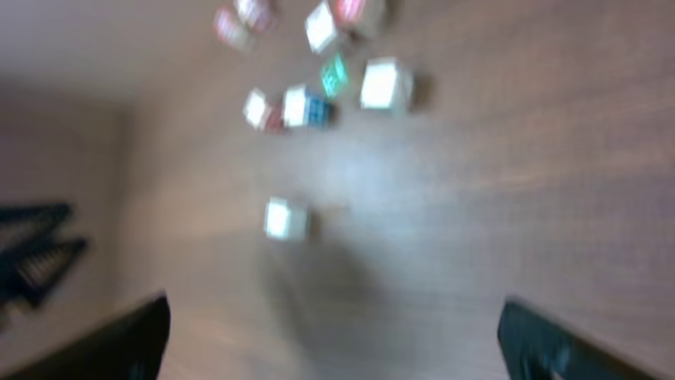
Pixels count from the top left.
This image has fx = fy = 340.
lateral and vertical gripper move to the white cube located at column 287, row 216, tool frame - left: 5 cm, down: 9 cm
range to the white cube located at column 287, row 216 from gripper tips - 25 cm
